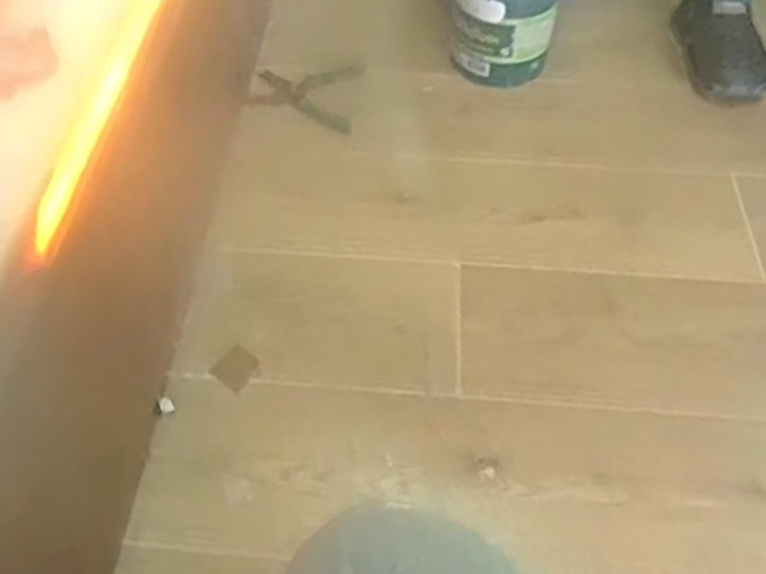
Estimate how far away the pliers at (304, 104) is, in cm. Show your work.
Edges: (248, 97), (351, 131)
True size across the view: about 17.6 cm
Apparent size = sqrt((351 - 248)^2 + (131 - 97)^2) = 108 px
Focal length: about 860 px
Distance from the camera = focal length * true size / apparent size = 860 * 17.6 / 108 = 140.1 cm
